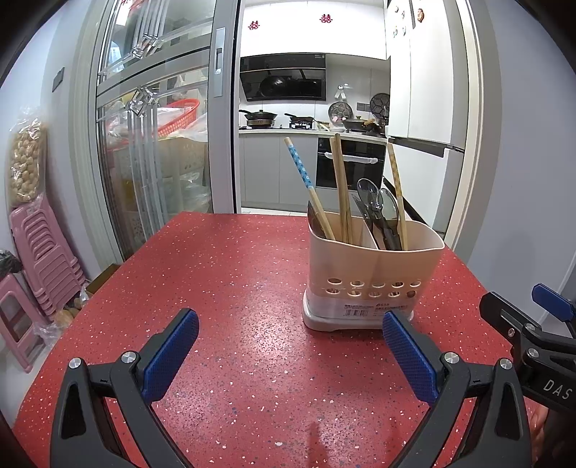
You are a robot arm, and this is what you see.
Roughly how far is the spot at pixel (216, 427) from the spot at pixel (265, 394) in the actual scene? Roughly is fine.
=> ~0.06 m
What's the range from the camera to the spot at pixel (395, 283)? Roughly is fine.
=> ~0.23 m
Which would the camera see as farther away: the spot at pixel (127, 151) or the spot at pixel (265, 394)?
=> the spot at pixel (127, 151)
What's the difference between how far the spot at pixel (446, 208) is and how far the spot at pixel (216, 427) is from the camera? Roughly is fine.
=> ~0.42 m
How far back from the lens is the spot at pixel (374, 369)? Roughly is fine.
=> ~0.22 m
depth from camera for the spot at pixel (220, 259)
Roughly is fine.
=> ~0.41 m
